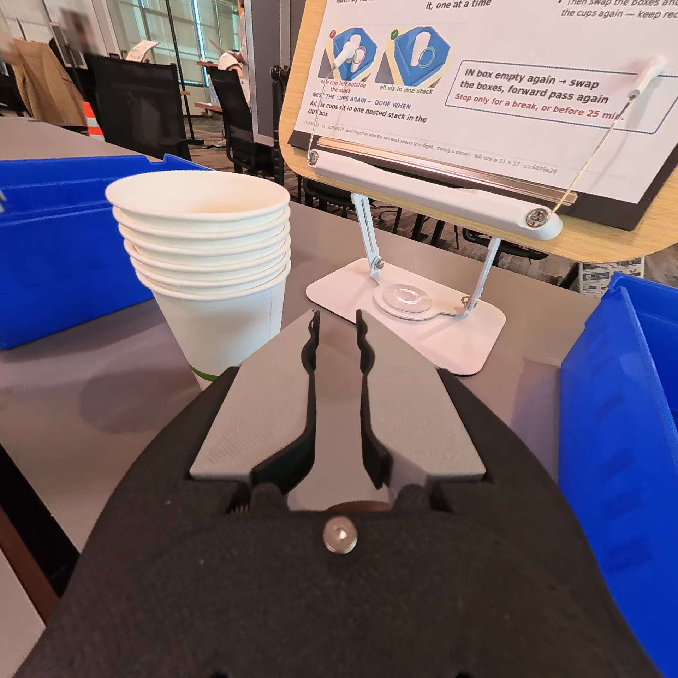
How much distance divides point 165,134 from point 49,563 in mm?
2171

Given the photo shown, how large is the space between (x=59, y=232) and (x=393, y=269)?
373 mm

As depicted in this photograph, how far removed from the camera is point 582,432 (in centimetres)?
19.9

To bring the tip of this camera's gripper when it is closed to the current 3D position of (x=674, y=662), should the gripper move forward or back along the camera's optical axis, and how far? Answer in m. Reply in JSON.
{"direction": "back", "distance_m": 0.068}

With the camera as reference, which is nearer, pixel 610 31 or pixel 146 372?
pixel 610 31

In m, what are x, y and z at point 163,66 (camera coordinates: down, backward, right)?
(-1.478, -1.544, -0.953)

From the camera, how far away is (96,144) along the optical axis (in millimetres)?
899

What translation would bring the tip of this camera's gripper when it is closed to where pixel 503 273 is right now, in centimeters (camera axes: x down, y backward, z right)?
(-9.6, -32.6, 27.7)

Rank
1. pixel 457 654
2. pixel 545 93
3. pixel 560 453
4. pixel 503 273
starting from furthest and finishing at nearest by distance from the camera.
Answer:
pixel 503 273
pixel 560 453
pixel 545 93
pixel 457 654

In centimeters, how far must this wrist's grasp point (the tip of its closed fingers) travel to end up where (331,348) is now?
14.1

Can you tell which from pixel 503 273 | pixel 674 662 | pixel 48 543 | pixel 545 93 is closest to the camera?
pixel 674 662

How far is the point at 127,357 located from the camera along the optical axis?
253 mm

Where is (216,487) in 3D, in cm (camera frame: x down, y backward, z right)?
(3.2, -6.1, -2.6)

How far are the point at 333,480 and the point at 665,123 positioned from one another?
0.285 metres

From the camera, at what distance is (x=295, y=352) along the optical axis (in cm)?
10.1

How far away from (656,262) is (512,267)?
1.933 metres

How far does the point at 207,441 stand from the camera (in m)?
0.070

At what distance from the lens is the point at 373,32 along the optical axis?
233mm

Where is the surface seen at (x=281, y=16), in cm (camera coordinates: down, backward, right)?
(-69.5, -61.3, -12.4)

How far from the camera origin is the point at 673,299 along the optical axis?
0.237 m

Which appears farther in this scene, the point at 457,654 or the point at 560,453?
the point at 560,453

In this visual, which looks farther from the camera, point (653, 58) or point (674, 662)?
point (653, 58)

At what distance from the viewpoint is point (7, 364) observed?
0.235 metres

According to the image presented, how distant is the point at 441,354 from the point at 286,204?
21.7 centimetres

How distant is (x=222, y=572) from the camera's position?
4.5cm

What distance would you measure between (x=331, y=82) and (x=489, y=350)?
0.304 m

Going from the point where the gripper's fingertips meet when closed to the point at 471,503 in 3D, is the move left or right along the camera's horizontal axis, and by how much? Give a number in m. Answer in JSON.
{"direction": "right", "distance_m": 0.027}
